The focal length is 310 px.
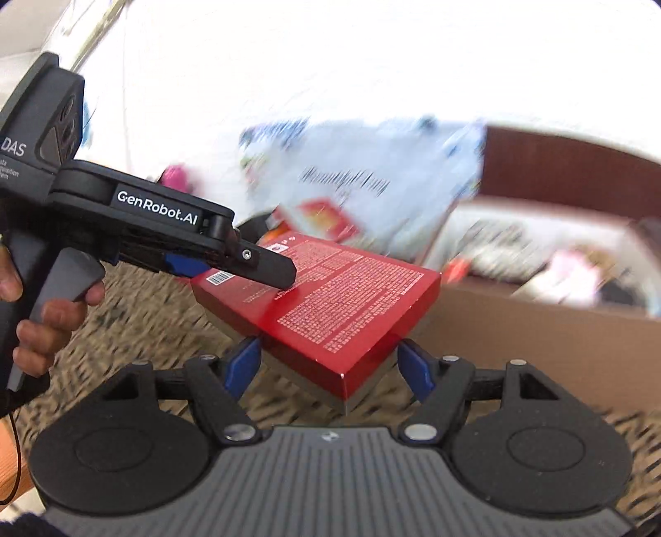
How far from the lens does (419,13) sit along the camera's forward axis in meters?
0.38

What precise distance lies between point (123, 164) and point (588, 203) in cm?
126.7

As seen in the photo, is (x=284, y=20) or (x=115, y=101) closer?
(x=284, y=20)

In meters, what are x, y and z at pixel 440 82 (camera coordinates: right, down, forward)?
(0.185, -0.321, 0.431)

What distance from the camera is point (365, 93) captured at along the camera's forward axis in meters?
0.49

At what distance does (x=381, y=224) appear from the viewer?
556 mm

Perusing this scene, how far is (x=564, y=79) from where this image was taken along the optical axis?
1.081 ft

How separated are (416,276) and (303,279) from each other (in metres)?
0.06

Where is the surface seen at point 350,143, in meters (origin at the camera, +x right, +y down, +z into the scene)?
(0.034, -0.227, 0.516)

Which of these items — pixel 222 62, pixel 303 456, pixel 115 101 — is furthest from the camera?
pixel 115 101

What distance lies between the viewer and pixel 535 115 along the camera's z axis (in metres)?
0.38

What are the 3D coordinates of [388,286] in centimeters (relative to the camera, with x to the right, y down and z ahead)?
(3.0, 0.8, 15.8)

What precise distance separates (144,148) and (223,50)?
419 millimetres

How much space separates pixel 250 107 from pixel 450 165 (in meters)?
0.44

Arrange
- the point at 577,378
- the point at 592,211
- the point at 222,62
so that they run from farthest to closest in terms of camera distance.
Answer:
the point at 222,62 → the point at 592,211 → the point at 577,378

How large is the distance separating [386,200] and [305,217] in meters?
0.15

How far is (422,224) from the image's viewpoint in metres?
0.52

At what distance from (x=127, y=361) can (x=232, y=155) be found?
1.692ft

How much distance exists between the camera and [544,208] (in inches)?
16.13

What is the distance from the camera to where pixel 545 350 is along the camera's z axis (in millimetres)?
210

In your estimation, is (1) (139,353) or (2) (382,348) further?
(1) (139,353)

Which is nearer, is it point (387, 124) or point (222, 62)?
point (387, 124)

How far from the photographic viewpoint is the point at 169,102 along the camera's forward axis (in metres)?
0.67
